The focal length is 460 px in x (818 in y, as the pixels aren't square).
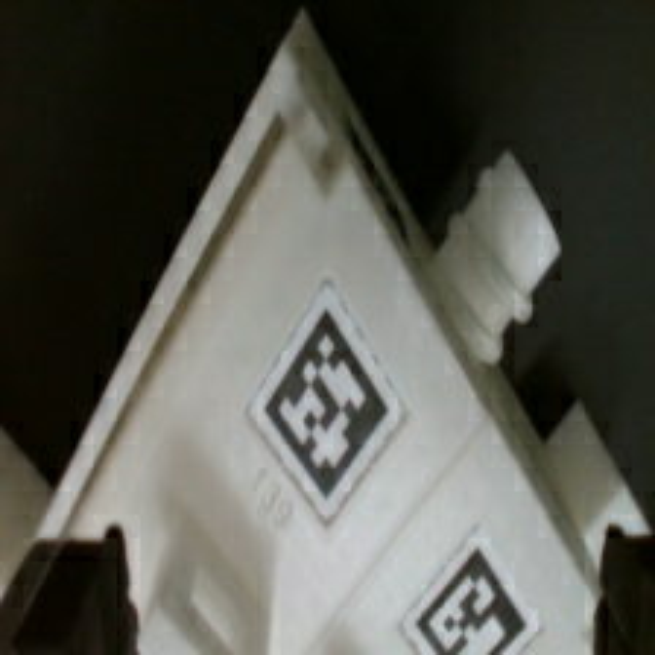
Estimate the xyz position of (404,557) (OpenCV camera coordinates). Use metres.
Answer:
(0.018, 0.032, 0.111)

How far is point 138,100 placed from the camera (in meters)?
0.143

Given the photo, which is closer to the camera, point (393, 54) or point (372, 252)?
point (372, 252)

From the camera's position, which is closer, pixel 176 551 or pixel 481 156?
pixel 176 551

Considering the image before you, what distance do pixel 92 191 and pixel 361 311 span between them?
0.101 metres

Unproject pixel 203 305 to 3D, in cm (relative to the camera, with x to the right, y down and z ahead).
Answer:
(-2.7, -0.2, 9.7)

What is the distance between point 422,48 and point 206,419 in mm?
88

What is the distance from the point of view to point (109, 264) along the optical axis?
156 millimetres

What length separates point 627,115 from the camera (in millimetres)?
142

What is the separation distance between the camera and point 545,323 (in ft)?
0.519

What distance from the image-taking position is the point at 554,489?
0.138m

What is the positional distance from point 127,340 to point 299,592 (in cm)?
8.6

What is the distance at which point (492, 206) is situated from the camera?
0.376ft

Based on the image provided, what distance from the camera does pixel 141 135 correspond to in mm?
146

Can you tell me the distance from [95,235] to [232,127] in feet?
0.168

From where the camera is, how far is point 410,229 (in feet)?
0.427

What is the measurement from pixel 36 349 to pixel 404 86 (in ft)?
0.446

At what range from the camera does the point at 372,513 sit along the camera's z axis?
109 millimetres

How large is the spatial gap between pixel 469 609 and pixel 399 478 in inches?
1.11

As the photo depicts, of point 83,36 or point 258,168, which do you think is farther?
point 83,36

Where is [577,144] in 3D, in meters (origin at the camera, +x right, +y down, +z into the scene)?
(0.076, -0.031, 0.144)
